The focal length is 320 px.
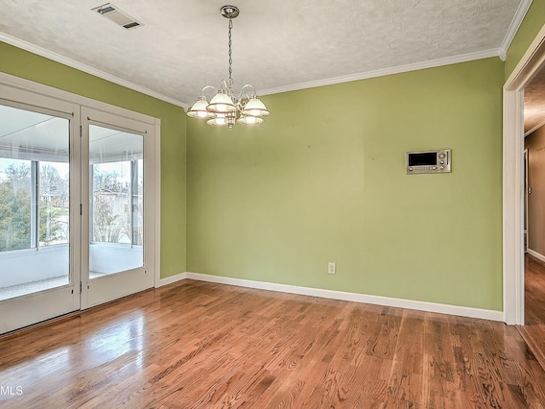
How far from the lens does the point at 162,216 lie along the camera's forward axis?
4.70m

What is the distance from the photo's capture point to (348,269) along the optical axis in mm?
3867

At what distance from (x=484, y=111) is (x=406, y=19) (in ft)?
4.40

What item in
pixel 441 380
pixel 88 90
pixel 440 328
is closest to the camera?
pixel 441 380

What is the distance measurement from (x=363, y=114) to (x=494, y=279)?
223 centimetres

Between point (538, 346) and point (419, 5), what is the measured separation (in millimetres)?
2878

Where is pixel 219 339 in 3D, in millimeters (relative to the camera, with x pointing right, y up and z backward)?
(-471, -1199, -2887)

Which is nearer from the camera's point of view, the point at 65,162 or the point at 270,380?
the point at 270,380

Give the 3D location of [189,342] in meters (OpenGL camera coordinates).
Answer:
(-0.72, -1.20, -2.83)

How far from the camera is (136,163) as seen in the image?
4331mm

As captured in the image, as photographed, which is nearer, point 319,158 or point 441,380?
point 441,380

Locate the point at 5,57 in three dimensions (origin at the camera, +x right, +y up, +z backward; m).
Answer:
(-2.42, 1.33, -2.99)

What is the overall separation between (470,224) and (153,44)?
3.62 metres

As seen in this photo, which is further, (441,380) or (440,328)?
(440,328)

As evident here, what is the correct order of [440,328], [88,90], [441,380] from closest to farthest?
[441,380], [440,328], [88,90]

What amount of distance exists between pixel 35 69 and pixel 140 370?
117 inches

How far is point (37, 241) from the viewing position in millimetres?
3285

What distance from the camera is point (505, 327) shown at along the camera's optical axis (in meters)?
2.99

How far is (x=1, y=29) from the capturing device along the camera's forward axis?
285cm

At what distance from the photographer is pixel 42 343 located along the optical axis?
2849 mm

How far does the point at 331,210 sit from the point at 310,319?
131 cm

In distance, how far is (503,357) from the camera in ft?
8.03

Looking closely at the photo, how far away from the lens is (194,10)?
254cm
